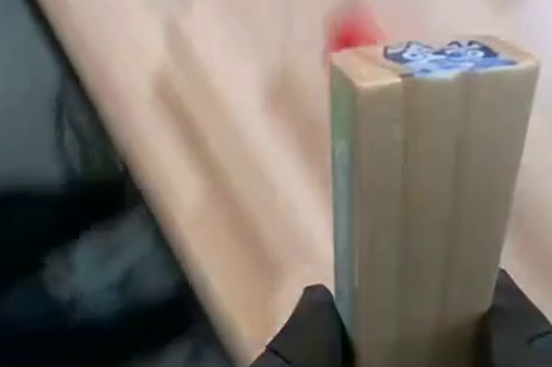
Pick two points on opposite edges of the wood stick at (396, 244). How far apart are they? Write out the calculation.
Actual span ≈ 2.6 cm
Edge pixels: (336, 246), (503, 241)
Span in the image = √((503 - 336)² + (246 - 241)²) = 167 px
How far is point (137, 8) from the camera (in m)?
0.445
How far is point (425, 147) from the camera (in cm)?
6.7
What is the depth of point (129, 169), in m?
0.473
